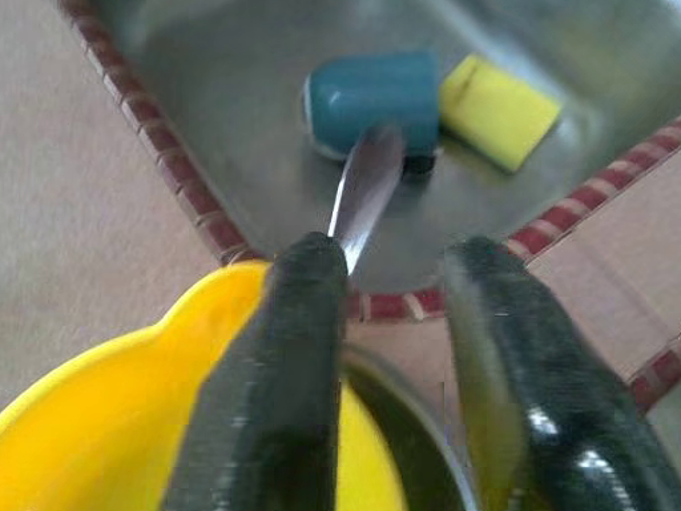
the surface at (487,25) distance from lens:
47.5 cm.
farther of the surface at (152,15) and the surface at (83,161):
The surface at (152,15).
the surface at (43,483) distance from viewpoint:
14.3 cm.
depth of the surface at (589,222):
24.7 cm.
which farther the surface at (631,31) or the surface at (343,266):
The surface at (631,31).
